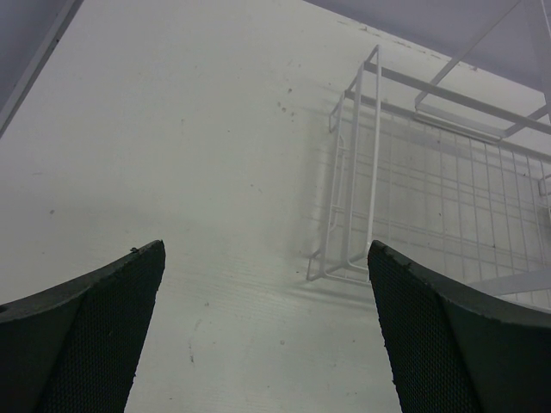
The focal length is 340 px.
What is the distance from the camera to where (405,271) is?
0.105 m

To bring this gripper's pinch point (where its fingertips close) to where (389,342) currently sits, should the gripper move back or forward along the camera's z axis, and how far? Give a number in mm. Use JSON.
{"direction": "back", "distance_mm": 27}

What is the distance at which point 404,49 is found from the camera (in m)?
0.603

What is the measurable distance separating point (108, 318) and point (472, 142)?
0.613 m

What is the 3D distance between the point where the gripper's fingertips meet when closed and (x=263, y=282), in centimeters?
24.8

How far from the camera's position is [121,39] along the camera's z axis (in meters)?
0.454

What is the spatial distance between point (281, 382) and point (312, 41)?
0.501 m

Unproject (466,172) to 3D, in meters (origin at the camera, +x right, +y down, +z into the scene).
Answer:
(0.297, -0.059, 0.534)

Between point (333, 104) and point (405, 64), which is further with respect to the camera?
point (405, 64)

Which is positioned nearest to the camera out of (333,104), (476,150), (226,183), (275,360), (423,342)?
(423,342)

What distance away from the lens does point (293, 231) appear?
1.376 feet

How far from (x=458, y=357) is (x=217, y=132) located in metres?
0.411

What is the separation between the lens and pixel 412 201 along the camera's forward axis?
0.485 metres

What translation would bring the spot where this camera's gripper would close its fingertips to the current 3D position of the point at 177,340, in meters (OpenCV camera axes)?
(-0.098, 0.111, 0.195)

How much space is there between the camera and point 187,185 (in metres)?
0.406

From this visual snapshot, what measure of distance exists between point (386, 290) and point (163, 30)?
50.0 centimetres

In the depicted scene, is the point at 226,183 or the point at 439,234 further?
the point at 439,234

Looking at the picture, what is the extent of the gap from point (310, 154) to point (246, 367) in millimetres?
280

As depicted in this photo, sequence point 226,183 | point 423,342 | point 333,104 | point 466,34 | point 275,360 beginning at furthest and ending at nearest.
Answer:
point 466,34, point 333,104, point 226,183, point 275,360, point 423,342

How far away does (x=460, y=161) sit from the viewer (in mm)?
539

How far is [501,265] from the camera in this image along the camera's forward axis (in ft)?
1.594

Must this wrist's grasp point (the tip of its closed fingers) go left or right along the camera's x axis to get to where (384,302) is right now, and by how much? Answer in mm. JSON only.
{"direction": "right", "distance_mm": 47}

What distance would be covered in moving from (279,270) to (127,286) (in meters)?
0.290

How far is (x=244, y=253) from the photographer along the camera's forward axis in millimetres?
394

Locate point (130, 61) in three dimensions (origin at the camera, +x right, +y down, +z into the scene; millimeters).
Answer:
(-202, -198, 446)

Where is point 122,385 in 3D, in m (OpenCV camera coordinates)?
(-0.053, 0.060, 0.112)

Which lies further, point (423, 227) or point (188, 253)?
point (423, 227)
